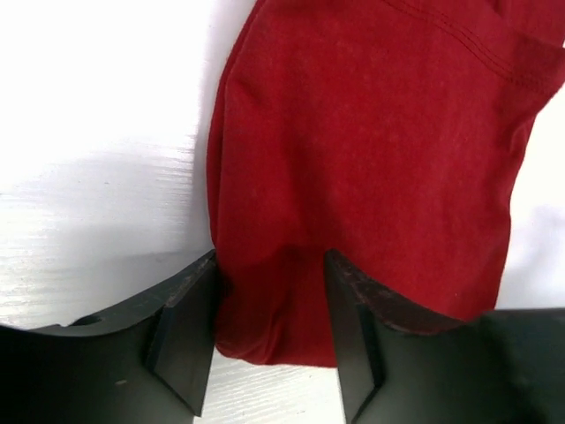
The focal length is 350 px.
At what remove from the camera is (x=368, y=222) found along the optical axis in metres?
0.172

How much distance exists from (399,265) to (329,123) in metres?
0.086

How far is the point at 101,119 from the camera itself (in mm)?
123

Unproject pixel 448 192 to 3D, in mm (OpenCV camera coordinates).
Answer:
(97, -15, 204)

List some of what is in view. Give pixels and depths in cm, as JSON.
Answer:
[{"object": "red hem", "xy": [274, 327], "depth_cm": 15.4}]

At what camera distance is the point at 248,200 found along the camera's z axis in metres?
0.142

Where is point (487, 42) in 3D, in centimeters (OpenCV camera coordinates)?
(12.0, -10.3, 20.2)

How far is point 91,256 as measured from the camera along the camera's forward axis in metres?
0.126

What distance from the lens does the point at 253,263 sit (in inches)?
5.74

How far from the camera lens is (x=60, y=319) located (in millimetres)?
124

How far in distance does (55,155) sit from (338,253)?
10.7 centimetres

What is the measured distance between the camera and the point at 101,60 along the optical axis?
12.1cm

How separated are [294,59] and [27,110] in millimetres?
99

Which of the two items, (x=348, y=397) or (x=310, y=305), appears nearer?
(x=348, y=397)

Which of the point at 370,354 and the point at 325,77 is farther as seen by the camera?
the point at 325,77

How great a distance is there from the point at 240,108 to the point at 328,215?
62 mm

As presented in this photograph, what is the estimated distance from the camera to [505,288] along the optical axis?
26.5 cm

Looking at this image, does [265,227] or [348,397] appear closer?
[348,397]
